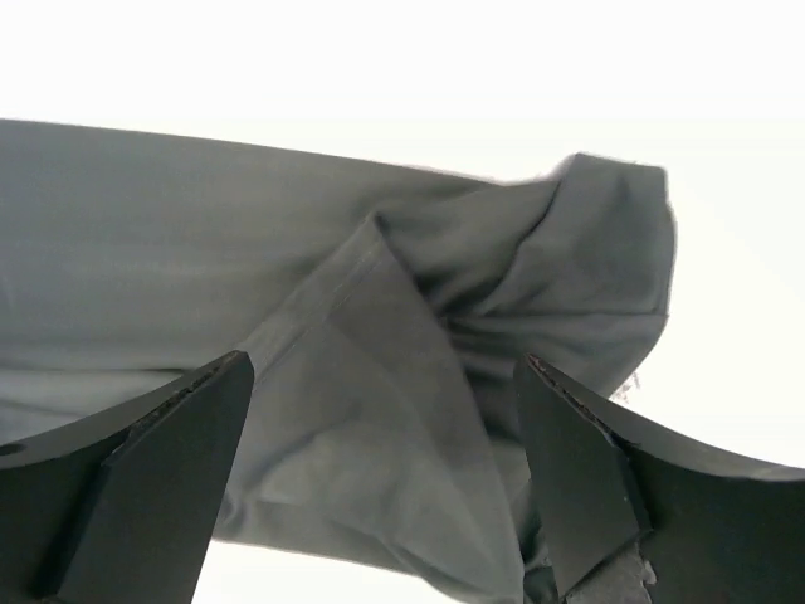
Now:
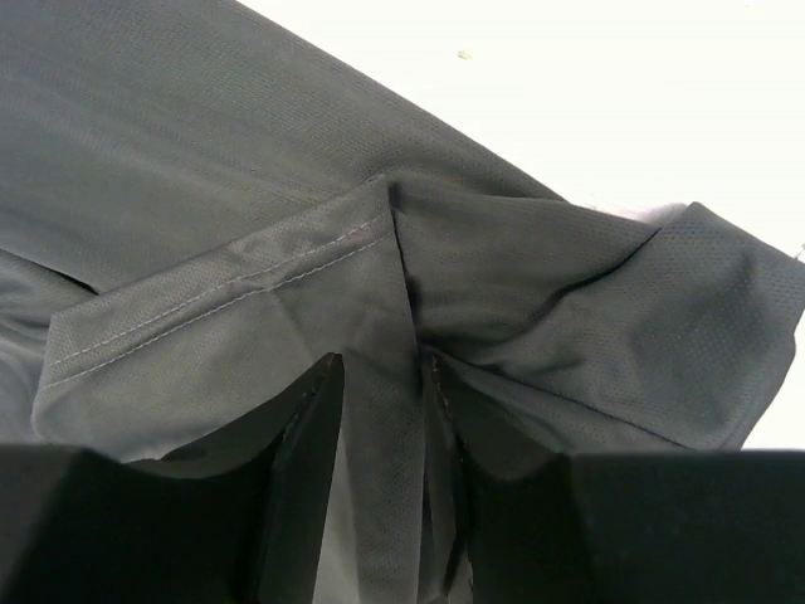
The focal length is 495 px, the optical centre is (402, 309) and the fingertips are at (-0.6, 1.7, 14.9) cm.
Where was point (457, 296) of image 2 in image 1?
[449, 275]
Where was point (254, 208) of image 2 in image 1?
[289, 271]
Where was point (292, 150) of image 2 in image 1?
[297, 221]
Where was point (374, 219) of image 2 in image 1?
[374, 246]
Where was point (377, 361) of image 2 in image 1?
[415, 340]
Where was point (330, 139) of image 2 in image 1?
[321, 203]
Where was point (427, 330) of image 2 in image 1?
[438, 306]
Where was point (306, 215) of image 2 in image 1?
[328, 261]
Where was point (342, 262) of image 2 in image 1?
[364, 283]
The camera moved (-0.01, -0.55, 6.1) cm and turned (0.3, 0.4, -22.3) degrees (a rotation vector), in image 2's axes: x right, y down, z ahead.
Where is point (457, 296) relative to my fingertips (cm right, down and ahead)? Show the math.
Same point in image 1: (449, 275)
Lens distortion: small
With the camera's turn undone = (449, 275) rotated by (-0.3, -0.4, 22.3) degrees = (454, 297)
Shift in x = 454 - 457 = -3 px, too small to triangulate
Depth ~ 13.7 cm
Right of the camera = (x - centre x) * depth / focal length = (457 - 402) * 13.7 / 495 = 1.5 cm
Down from the camera = (y - centre y) * depth / focal length = (296 - 309) * 13.7 / 495 = -0.4 cm
Offset = (right, down, depth) - fingertips = (1.5, -0.4, 13.7) - (-0.6, 1.7, 14.9) = (2.1, -2.1, -1.2) cm
Between the fingers? no
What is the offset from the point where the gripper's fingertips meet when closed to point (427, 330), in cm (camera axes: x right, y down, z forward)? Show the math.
Same point in image 1: (438, 306)
Lens distortion: small
With the camera's turn undone = (438, 306) rotated by (-0.3, -0.4, 22.3) degrees = (433, 322)
Shift in y = 322 - 330 = -8 px, too small to triangulate
Depth ~ 14.3 cm
Right of the camera = (x - centre x) * depth / focal length = (427 - 402) * 14.3 / 495 = 0.7 cm
Down from the camera = (y - centre y) * depth / focal length = (330 - 309) * 14.3 / 495 = 0.6 cm
Offset = (right, down, depth) - fingertips = (0.7, 0.6, 14.3) - (-0.6, 1.7, 14.9) = (1.3, -1.1, -0.6) cm
Between the fingers? maybe
